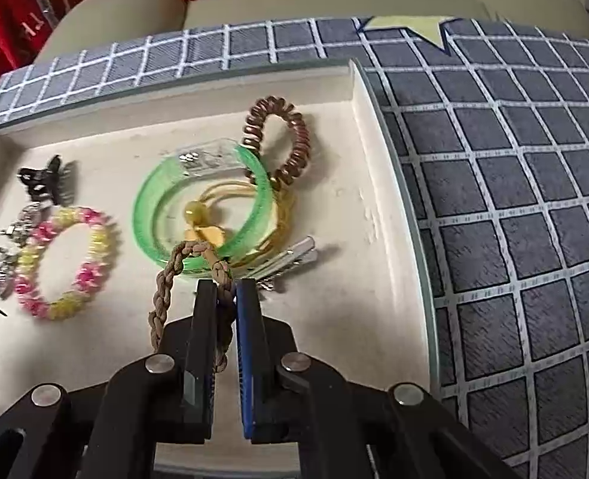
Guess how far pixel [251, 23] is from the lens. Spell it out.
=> Twelve inches.
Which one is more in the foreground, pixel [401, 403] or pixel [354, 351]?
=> Pixel [401, 403].
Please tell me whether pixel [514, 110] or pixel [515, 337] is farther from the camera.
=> Pixel [514, 110].
